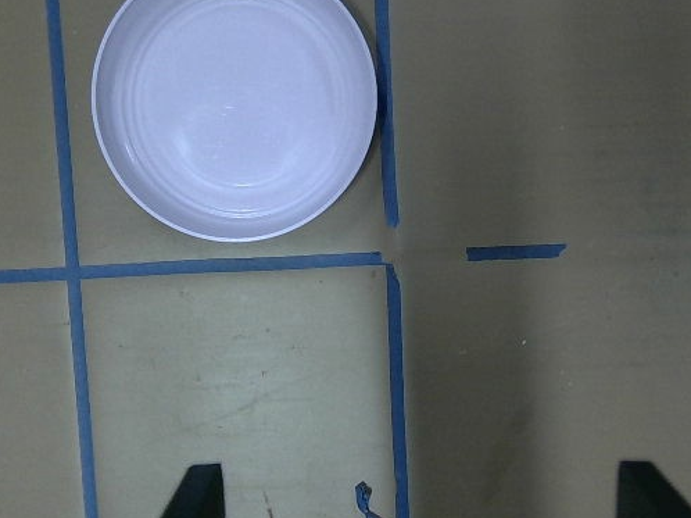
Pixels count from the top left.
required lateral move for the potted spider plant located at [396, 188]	Potted spider plant not visible
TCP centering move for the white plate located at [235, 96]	Left: 114 mm and up: 128 mm
